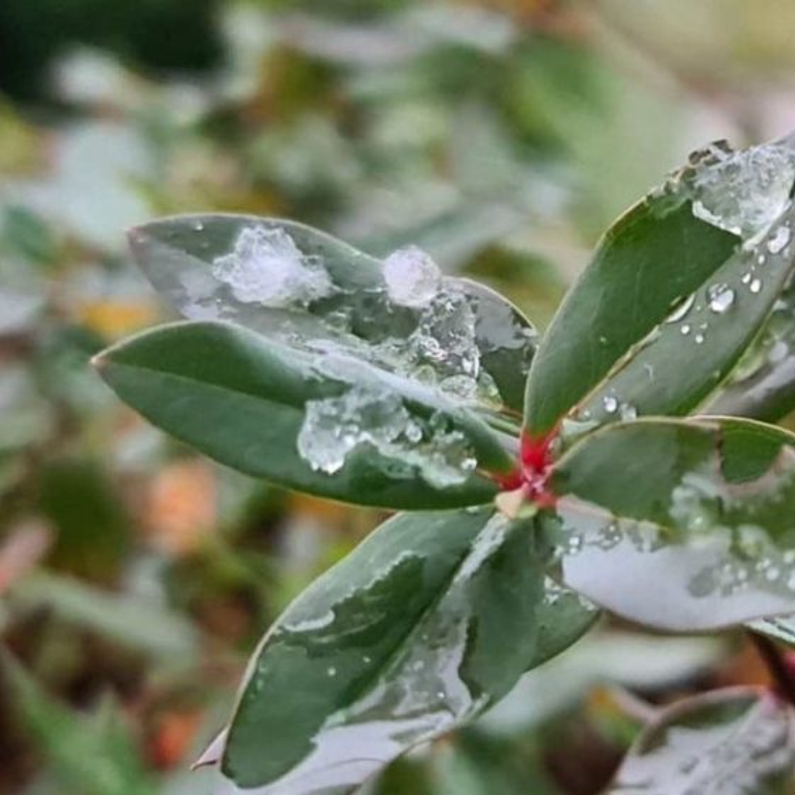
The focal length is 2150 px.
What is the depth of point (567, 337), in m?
0.246
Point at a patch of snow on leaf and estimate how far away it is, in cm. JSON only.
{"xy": [271, 269], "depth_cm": 25.0}
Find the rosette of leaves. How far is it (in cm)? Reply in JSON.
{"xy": [588, 455], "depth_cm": 23.3}
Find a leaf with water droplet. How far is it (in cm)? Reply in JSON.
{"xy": [302, 417], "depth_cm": 23.3}
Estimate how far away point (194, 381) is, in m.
0.230
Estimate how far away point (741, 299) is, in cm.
24.2
